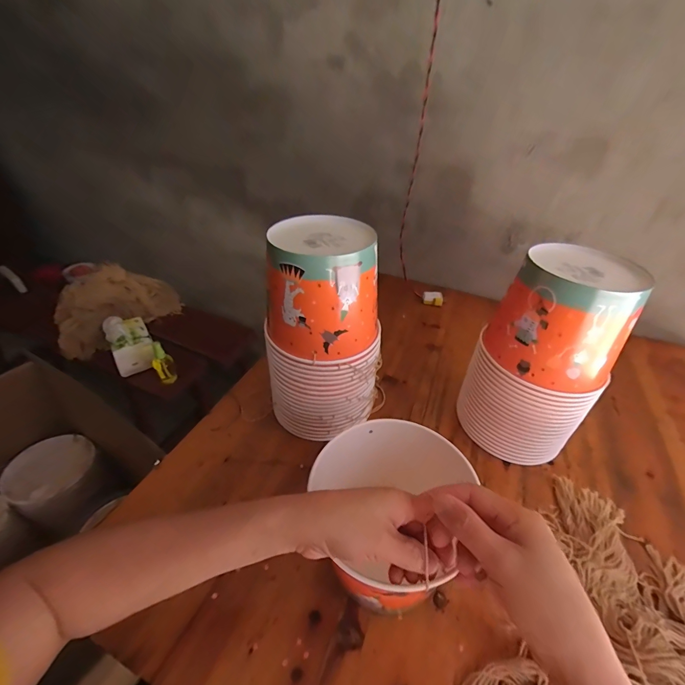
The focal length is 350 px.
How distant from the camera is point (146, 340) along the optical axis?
35.24 inches

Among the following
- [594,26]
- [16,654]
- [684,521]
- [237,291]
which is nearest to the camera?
[16,654]

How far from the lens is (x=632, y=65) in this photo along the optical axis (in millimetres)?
569

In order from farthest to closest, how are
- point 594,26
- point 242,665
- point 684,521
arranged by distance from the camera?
point 594,26 > point 684,521 > point 242,665

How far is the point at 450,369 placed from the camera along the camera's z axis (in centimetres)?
65.4

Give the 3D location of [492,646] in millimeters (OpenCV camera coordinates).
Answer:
(151, 308, 351)

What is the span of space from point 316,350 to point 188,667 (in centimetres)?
33.2

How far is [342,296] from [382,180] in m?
0.592

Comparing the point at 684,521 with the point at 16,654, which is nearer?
the point at 16,654

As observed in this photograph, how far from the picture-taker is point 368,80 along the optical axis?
0.743 metres

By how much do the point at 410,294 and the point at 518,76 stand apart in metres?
0.450

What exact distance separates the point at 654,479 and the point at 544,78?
0.684 m

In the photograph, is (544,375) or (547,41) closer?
(544,375)

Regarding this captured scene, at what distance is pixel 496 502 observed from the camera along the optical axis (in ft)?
0.834

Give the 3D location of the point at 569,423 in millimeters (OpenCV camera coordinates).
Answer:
(315, 112, 480)

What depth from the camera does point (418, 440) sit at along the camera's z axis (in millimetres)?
369

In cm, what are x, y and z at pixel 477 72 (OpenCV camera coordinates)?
(24.9, -49.7, 63.8)

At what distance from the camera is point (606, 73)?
0.587 m

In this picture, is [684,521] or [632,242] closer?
[684,521]

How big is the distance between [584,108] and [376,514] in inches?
30.43

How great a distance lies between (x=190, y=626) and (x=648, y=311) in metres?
0.953

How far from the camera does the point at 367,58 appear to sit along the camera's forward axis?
71.2 cm

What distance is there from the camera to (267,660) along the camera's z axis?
1.102ft
